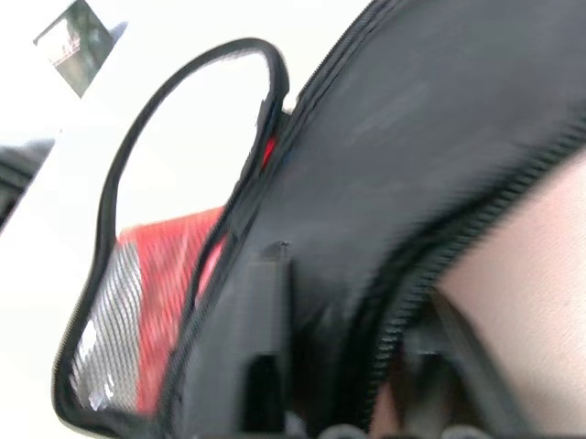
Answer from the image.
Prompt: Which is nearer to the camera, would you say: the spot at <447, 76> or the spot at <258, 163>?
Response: spot at <447, 76>

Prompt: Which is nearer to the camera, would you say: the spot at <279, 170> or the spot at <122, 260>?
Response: spot at <279, 170>

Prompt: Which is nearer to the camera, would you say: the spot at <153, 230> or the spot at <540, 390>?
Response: spot at <540, 390>

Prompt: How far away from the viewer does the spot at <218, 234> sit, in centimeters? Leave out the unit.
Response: 15.4

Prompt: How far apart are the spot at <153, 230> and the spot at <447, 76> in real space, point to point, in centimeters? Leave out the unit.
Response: 14.3

